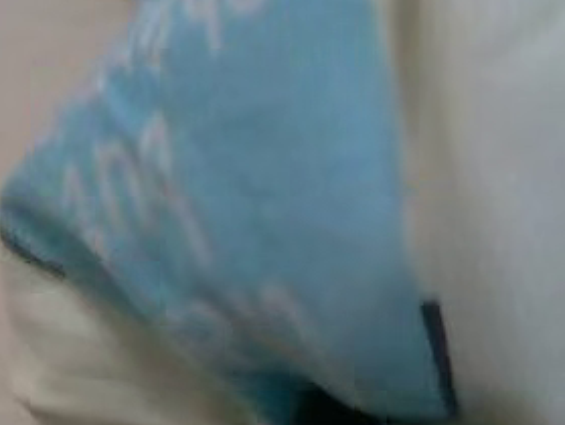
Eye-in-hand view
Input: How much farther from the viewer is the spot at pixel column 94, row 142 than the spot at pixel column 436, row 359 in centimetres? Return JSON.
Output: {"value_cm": 2.7}
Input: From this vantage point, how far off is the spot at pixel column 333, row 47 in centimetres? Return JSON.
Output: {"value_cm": 7.8}
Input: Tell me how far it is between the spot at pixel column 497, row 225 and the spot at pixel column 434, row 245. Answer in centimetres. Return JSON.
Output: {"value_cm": 0.7}
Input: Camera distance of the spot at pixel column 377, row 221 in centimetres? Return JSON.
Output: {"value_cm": 7.5}
